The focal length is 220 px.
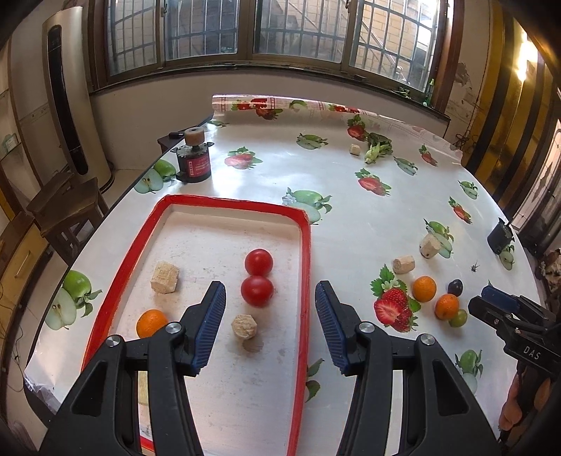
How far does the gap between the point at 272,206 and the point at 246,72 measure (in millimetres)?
1195

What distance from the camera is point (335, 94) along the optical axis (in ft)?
3.490

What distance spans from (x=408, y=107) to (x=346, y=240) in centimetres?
129.1

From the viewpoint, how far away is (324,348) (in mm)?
189

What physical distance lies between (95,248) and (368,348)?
1.048 feet

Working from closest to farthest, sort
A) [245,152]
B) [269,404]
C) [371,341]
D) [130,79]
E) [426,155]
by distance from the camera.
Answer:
[371,341] < [269,404] < [245,152] < [426,155] < [130,79]

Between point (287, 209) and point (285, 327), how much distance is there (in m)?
0.148

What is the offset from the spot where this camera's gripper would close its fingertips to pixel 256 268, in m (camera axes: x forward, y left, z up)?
(0.091, 0.013, -0.004)

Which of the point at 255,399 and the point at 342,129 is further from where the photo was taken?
the point at 342,129

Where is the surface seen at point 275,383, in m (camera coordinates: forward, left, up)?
(0.163, -0.006, -0.141)

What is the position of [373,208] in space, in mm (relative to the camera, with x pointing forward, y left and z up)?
(339, -177, 37)

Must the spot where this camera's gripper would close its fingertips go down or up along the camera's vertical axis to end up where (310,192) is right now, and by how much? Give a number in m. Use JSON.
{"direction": "up", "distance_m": 0.098}

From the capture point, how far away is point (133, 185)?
0.315 meters

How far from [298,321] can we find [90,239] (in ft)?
0.958

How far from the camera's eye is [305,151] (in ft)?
1.510

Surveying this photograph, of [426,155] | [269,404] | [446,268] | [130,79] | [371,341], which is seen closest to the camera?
[371,341]

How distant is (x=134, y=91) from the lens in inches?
44.77

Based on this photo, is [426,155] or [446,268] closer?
[446,268]

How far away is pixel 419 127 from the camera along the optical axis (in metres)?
0.510

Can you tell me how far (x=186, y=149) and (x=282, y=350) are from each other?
334 mm

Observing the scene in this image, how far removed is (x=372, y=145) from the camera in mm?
478

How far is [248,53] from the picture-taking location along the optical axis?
3.380 feet

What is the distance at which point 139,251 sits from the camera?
23.0 centimetres

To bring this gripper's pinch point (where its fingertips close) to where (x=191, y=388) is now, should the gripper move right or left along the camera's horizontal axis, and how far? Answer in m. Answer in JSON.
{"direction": "left", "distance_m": 0.072}

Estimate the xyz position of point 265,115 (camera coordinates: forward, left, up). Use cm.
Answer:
(54.5, 1.2, 32.0)

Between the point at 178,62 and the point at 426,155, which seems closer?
the point at 426,155

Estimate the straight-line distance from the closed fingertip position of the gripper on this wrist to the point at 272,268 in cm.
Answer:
12.0
